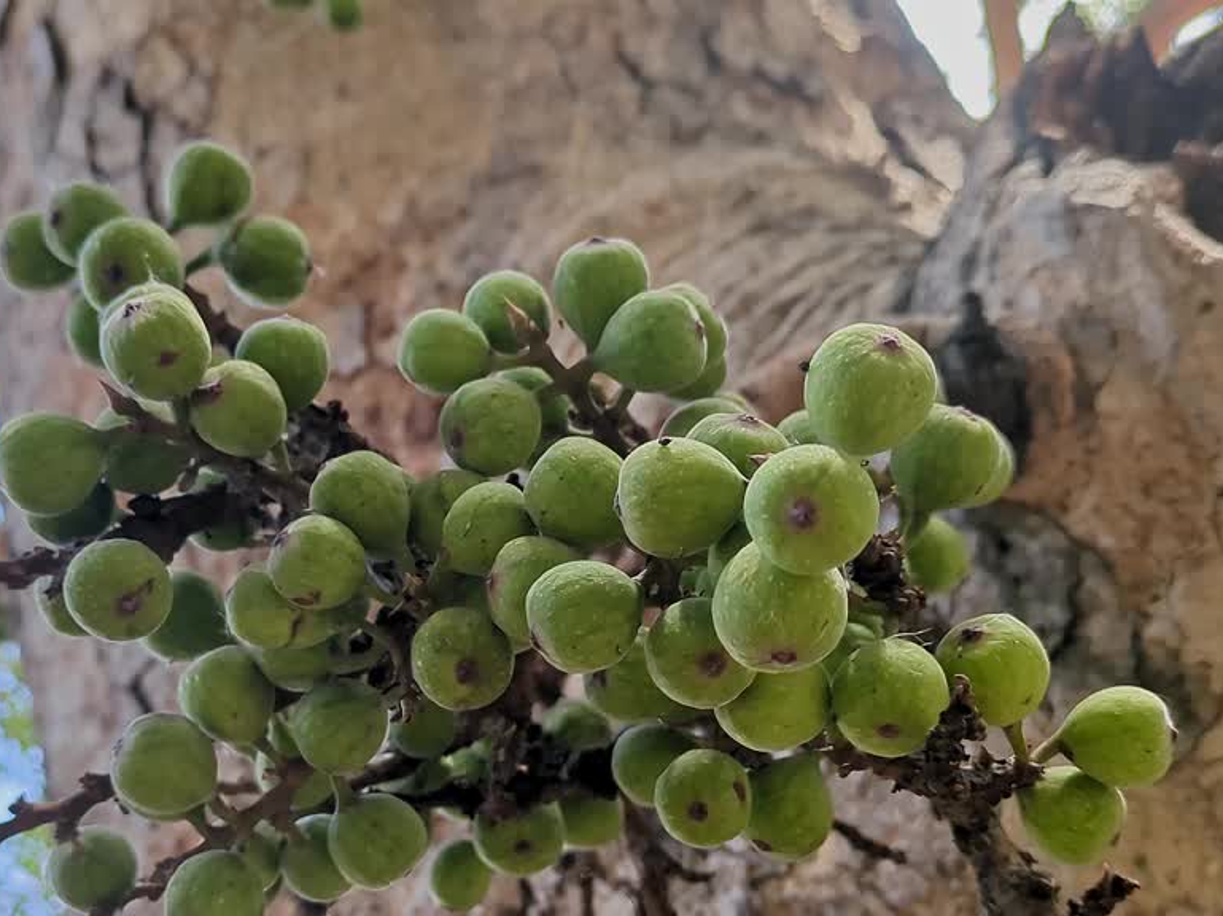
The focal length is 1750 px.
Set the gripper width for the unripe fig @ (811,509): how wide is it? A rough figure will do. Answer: 1 in
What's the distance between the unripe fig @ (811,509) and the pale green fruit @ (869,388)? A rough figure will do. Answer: 2 in
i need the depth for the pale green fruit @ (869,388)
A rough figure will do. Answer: 14 in
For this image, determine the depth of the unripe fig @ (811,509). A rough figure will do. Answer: 13 in
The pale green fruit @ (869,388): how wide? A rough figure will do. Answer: 1 in
